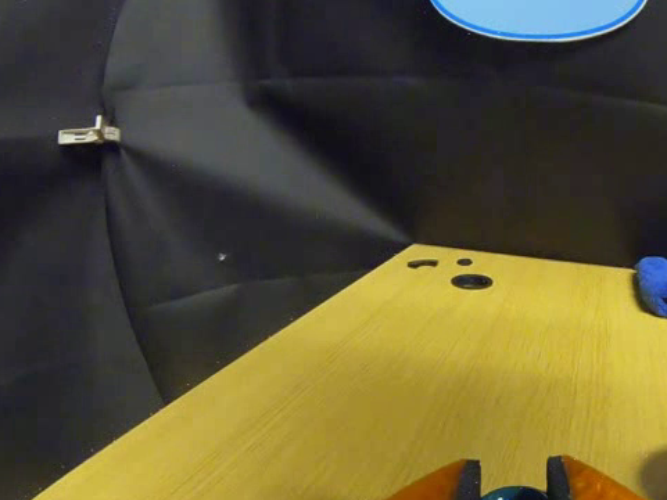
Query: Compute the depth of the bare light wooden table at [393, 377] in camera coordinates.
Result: 35.1 cm.
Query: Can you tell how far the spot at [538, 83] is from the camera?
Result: 47.9 cm.
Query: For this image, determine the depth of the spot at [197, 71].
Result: 66.5 cm.
